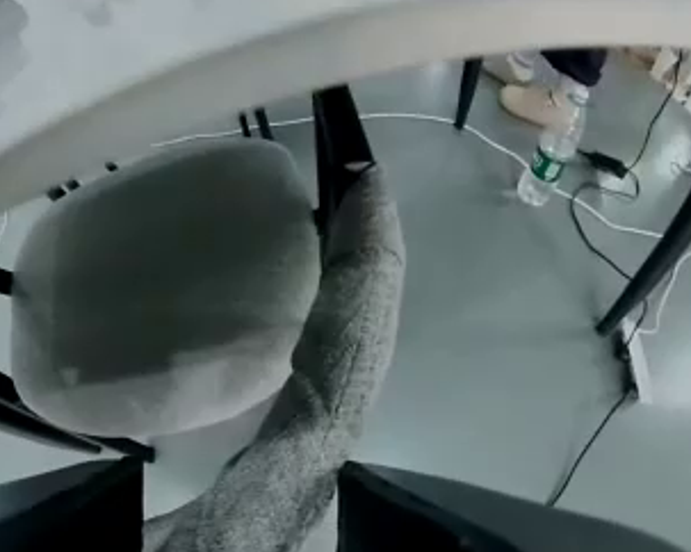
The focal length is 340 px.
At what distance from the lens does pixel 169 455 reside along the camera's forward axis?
0.596 metres

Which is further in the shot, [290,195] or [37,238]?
[37,238]

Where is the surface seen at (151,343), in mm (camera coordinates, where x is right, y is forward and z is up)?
(-151, 239, -54)

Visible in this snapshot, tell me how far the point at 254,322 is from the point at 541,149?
33.41 inches

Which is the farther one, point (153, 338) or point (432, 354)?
point (432, 354)

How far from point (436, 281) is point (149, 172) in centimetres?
65.6

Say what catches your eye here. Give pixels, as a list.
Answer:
- backrest [306, 388]

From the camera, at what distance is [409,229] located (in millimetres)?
881

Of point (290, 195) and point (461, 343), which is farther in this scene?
point (461, 343)

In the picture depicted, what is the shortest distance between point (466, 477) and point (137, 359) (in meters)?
0.644

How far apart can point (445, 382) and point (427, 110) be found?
33.25 inches

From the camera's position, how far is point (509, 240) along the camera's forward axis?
869mm

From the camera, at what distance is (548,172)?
820mm

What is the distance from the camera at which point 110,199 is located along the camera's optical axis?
12.35 inches

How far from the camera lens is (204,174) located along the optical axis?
1.044 ft

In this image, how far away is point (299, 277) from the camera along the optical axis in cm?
25.3

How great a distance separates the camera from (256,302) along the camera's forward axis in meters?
0.243

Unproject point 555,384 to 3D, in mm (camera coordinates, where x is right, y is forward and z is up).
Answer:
(459, 711, -220)
